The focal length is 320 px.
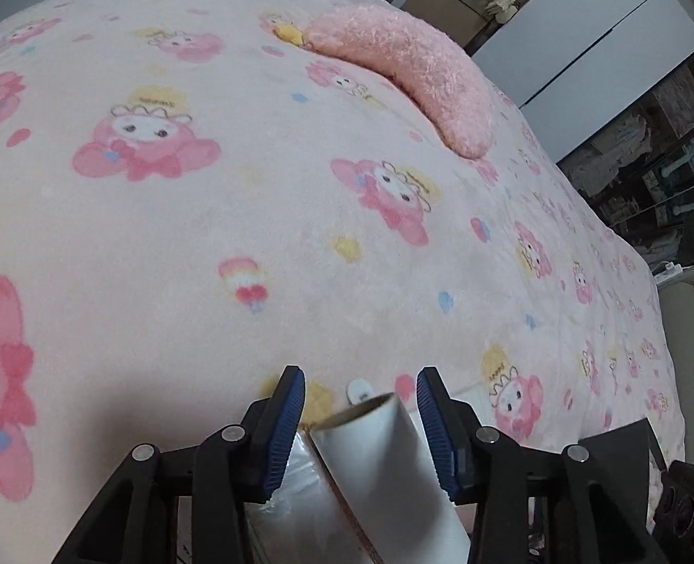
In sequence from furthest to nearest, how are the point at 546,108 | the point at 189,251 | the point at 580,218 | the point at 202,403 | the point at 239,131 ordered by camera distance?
the point at 546,108 → the point at 580,218 → the point at 239,131 → the point at 189,251 → the point at 202,403

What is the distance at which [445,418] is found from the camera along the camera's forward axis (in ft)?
0.264

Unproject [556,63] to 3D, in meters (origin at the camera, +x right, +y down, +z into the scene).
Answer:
(1.076, -1.165, 1.064)

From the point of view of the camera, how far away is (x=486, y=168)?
0.384m

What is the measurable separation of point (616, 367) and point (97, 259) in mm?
711

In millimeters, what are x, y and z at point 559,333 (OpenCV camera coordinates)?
(256, 60, 312)

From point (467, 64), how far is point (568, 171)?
1607 mm

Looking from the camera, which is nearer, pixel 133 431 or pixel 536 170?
pixel 133 431

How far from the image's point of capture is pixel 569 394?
0.894ft

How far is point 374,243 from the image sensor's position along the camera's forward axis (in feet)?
0.664

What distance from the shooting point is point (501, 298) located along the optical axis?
272 mm

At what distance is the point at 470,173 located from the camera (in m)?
0.347

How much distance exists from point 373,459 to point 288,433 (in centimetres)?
3.9

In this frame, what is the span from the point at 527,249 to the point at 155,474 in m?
0.412

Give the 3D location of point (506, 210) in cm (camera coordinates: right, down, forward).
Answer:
(20.3, -9.4, 35.9)

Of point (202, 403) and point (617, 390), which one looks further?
point (617, 390)

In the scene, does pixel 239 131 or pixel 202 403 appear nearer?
pixel 202 403

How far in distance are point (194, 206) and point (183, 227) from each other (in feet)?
0.049

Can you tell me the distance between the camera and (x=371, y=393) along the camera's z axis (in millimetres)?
160

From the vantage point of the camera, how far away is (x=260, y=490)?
62 mm

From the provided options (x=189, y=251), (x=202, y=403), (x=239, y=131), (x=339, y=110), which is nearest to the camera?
(x=202, y=403)

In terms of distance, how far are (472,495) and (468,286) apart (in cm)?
20.6

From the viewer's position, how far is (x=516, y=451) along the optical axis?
0.061 metres
